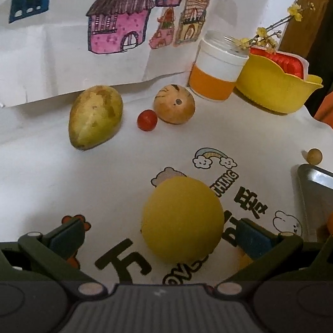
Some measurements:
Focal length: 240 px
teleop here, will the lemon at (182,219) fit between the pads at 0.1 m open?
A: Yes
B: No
A
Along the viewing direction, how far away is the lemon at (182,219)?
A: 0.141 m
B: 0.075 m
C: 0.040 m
A
